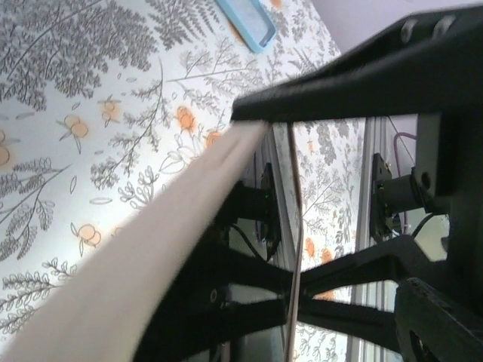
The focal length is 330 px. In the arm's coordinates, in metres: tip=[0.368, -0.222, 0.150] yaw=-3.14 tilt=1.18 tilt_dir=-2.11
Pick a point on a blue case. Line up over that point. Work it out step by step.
Blue case: at (250, 43)
Spot straight below the gripper: (76, 320)
Offset right in the picture ≈ 0.114 m
Offset up in the picture ≈ 0.312 m
Picture right, in the arm's axes = (cos(yaw), sin(yaw)) = (cos(-3.14), sin(-3.14)) = (-1.000, -0.002)
Picture up, in the arm's axes = (-sin(yaw), cos(yaw)) = (0.002, -1.000)
Move = offset right × picture right + offset up × picture up = 0.114 × (-1.000, -0.002) + 0.312 × (0.002, -1.000) = (-0.113, -0.312) m
Goal = tip + move = (0.368, -0.222) + (-0.113, -0.312) = (0.255, -0.534) m
Distance to move = √((-0.113)² + (-0.312)²) = 0.332 m
Lined up before moving (within 0.02 m)? 0.332 ≥ 0.02, so no
